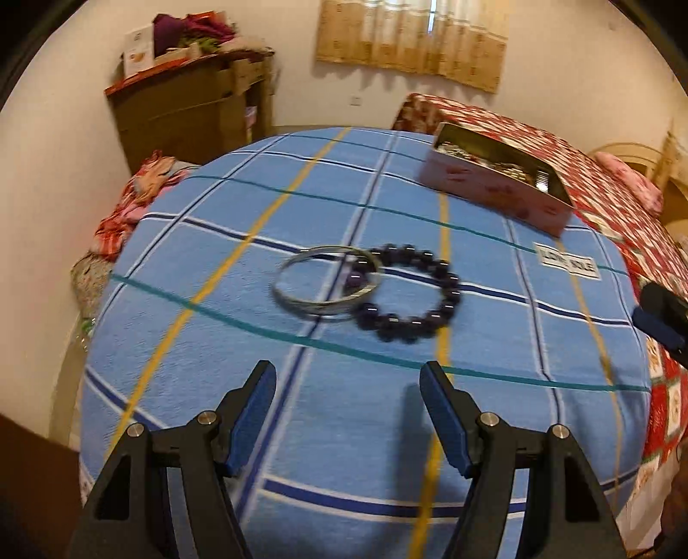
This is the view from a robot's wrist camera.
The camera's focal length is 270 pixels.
Point 133,189 is how far from the camera?
(A) 35 centimetres (B) 16 centimetres (C) 76 centimetres (D) 7 centimetres
(C)
Any idea how far point 360,372 is from point 416,508?
(A) 8 centimetres (B) 4 centimetres (C) 2 centimetres (D) 1 centimetre
(A)
Need depth of point 549,274 from the camera.
(A) 39 centimetres (B) 20 centimetres
(B)
What's the depth to point 360,372?
(A) 13 centimetres (B) 8 centimetres
(A)
